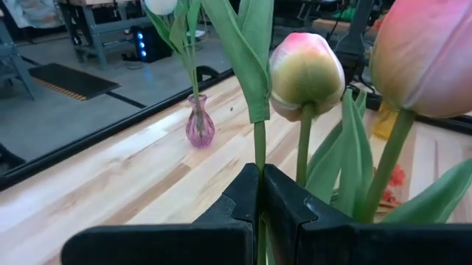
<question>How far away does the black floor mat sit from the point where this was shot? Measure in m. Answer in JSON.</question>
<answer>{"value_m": 2.825}</answer>
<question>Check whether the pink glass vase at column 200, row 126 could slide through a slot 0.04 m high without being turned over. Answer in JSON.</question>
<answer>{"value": false}</answer>
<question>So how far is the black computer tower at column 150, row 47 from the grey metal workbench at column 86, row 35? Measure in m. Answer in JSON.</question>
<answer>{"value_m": 0.845}</answer>
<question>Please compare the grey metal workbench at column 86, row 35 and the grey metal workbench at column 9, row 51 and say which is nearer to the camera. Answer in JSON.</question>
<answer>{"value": "grey metal workbench at column 9, row 51"}</answer>
